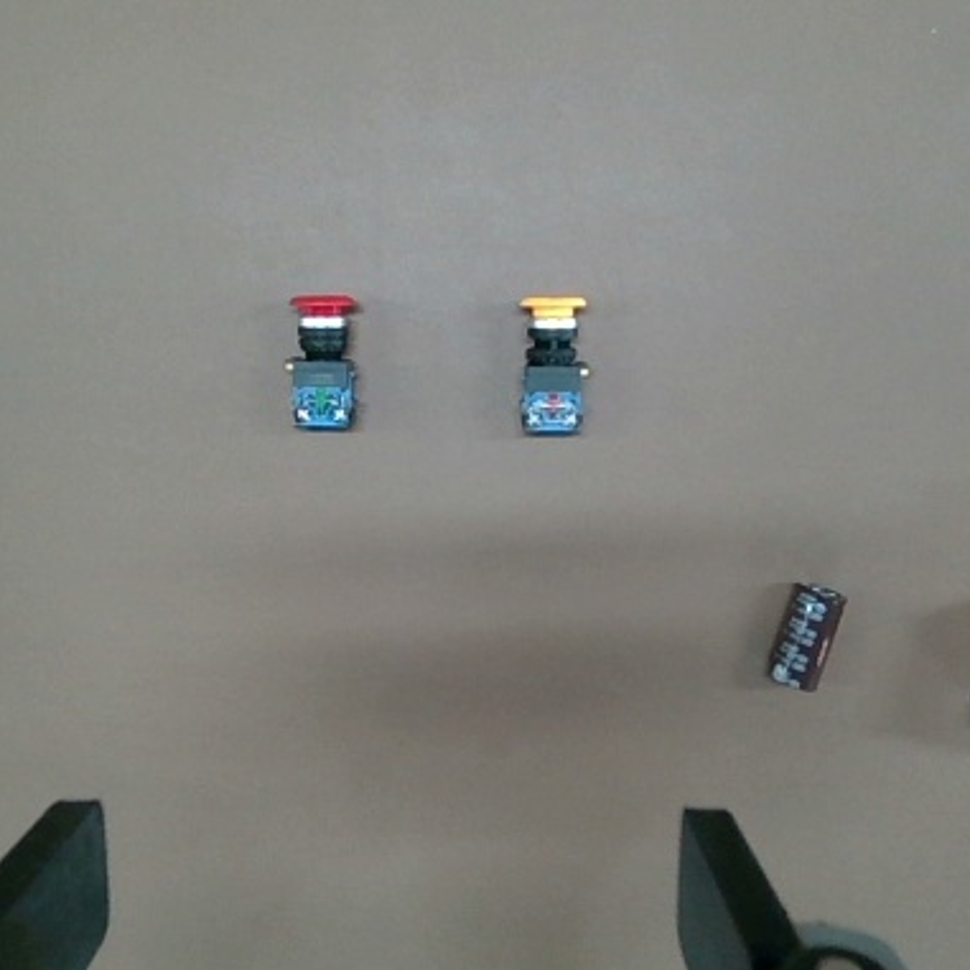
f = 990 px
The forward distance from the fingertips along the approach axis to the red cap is 429 mm.
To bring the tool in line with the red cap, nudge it left.
